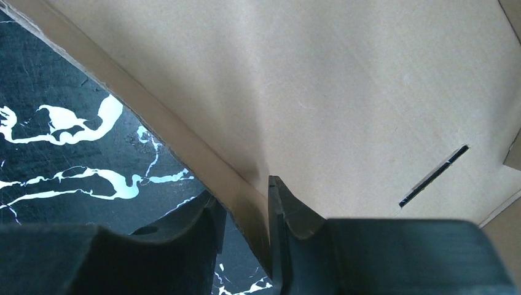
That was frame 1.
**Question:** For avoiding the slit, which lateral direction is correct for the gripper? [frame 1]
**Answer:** left

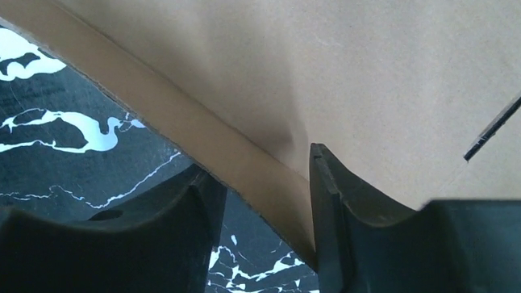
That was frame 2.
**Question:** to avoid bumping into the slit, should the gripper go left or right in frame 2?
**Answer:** left

